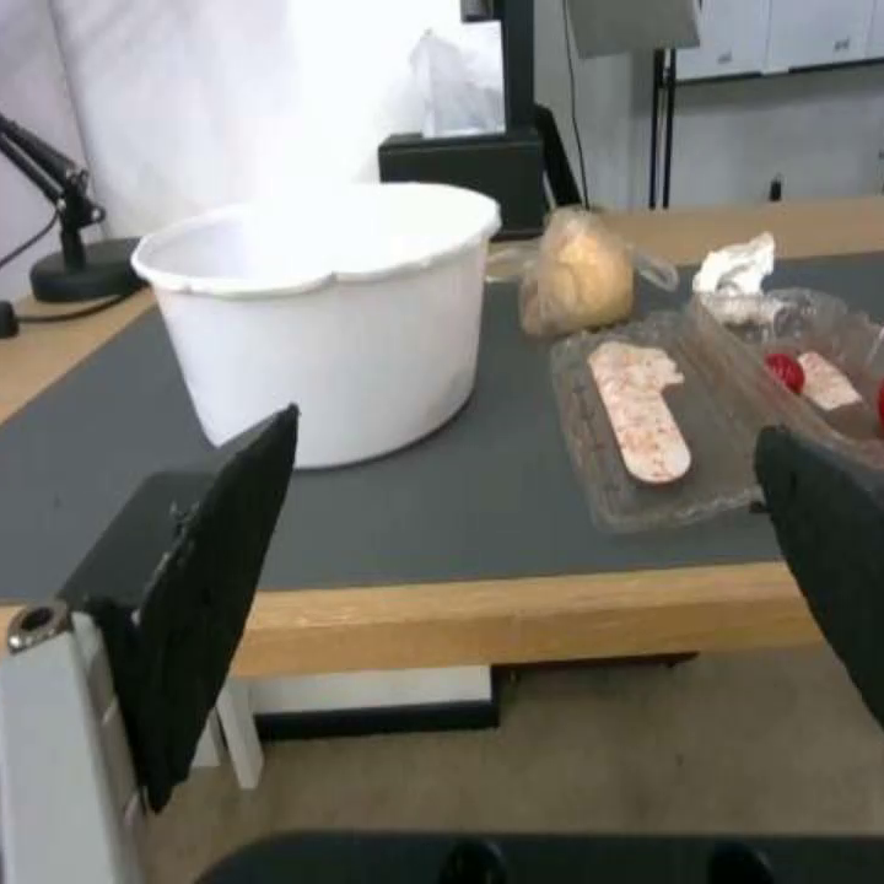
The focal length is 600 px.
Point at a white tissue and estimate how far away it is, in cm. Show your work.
Location: (456, 59)
Edges: (418, 82), (502, 76)
Span in the image = √((502 - 418)² + (82 - 76)²) = 84 px
Real span ≈ 10.5 cm
Depth = focal length · real span / span in the image = 600 · 10.5 / 84 = 75.0 cm
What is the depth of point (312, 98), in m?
0.823
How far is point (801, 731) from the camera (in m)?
1.168
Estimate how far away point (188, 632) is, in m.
0.086
